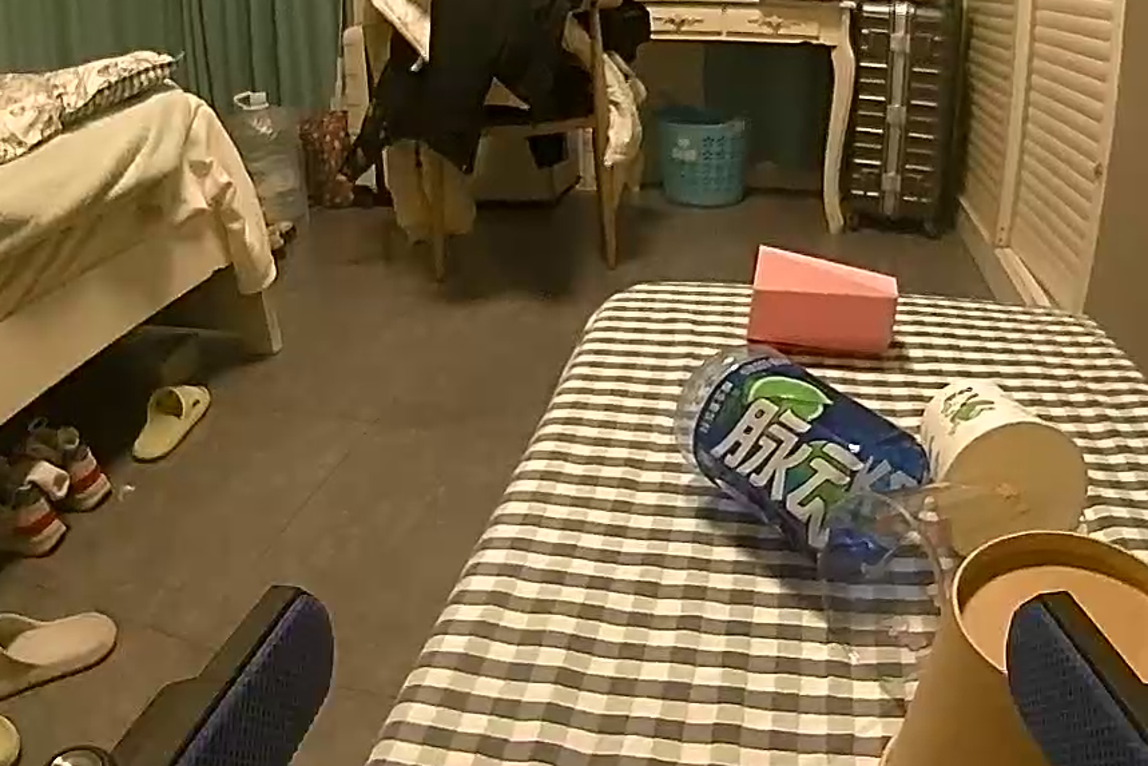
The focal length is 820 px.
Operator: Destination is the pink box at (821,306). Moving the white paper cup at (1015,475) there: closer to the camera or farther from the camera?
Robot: farther
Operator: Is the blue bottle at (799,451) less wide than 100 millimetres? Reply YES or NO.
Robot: YES.
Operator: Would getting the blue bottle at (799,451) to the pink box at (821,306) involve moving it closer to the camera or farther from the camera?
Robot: farther
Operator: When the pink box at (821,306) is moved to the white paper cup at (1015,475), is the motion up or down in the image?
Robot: down
